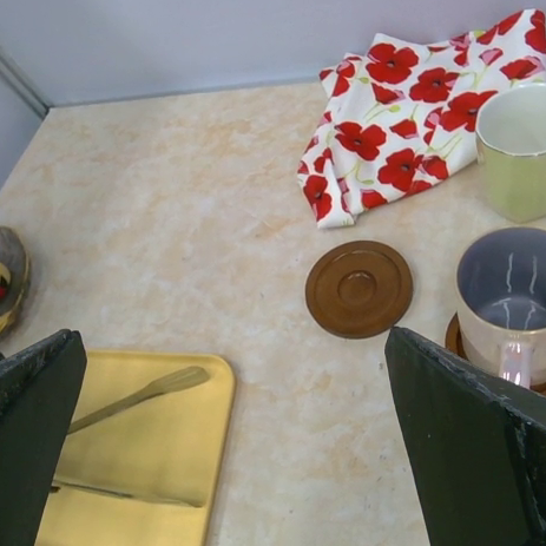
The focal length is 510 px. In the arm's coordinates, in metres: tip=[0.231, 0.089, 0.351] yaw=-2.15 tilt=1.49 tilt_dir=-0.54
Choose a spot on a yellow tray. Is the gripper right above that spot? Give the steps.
Yellow tray: pixel (149, 452)
Where the gripper would land: (401, 520)
Offset right in the image ~ -0.243 m
Offset up in the image ~ 0.078 m
Image right, in the arm's axes = (cos(yaw), sin(yaw)) = (cos(-2.15), sin(-2.15)) = (-0.547, -0.837)
Image up, in the arm's axes = (-sin(yaw), cos(yaw)) = (0.837, -0.547)
Move = offset right * image right + offset up * image up = -0.243 * (-0.547, -0.837) + 0.078 * (0.837, -0.547) = (0.198, 0.161) m
Goal = tip + move = (0.231, 0.089) + (0.198, 0.161) = (0.429, 0.250) m
Distance to move = sqrt(0.198**2 + 0.161**2) = 0.255 m
Lined up (within 0.02 m)? 0.255 >= 0.02, so no
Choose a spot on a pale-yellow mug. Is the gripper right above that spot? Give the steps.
Pale-yellow mug: pixel (527, 136)
Where the gripper would land: (401, 520)
Offset right in the image ~ 0.176 m
Offset up in the image ~ 0.296 m
Image right, in the arm's axes = (cos(yaw), sin(yaw)) = (cos(-2.15), sin(-2.15)) = (-0.547, -0.837)
Image up, in the arm's axes = (-sin(yaw), cos(yaw)) = (0.837, -0.547)
Move = offset right * image right + offset up * image up = 0.176 * (-0.547, -0.837) + 0.296 * (0.837, -0.547) = (0.151, -0.309) m
Goal = tip + move = (0.231, 0.089) + (0.151, -0.309) = (0.382, -0.220) m
Distance to move = sqrt(0.151**2 + (-0.309)**2) = 0.344 m
Lined up (within 0.02 m)? 0.344 >= 0.02, so no
